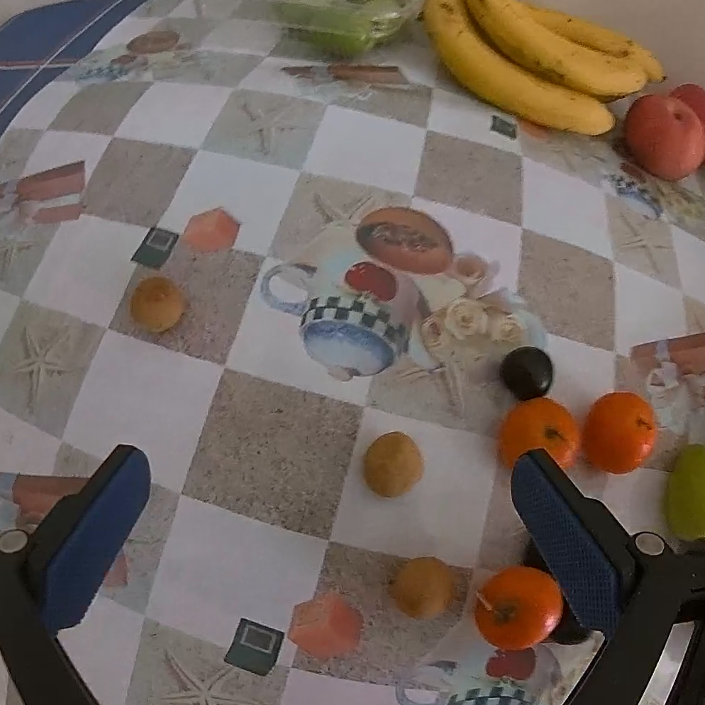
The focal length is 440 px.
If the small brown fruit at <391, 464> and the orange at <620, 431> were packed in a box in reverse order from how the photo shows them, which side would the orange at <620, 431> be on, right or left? left
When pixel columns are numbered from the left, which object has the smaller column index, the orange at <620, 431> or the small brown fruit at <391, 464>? the small brown fruit
